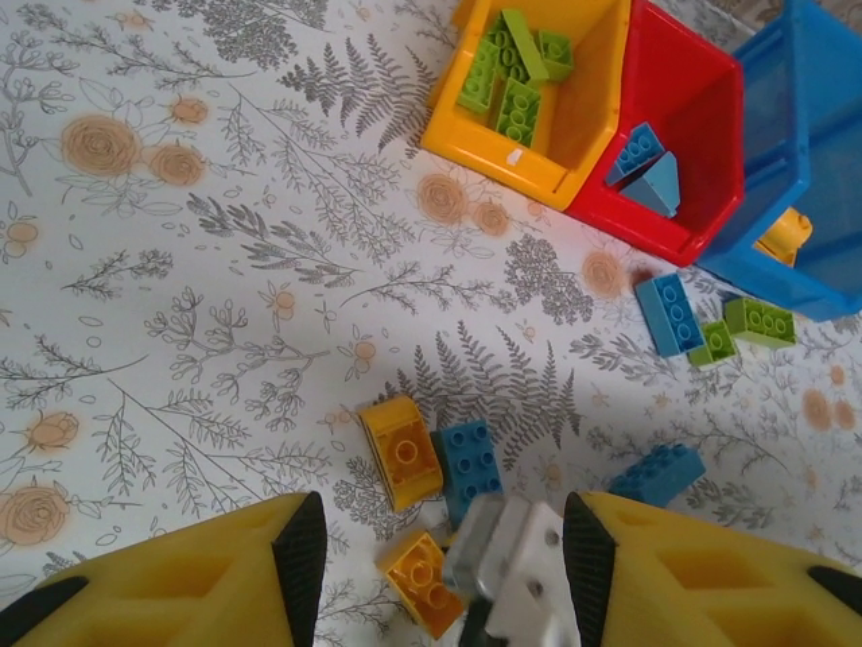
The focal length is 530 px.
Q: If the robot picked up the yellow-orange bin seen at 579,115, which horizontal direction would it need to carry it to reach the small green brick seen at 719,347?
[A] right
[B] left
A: A
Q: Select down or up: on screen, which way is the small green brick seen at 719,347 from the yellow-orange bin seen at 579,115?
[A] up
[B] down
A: B
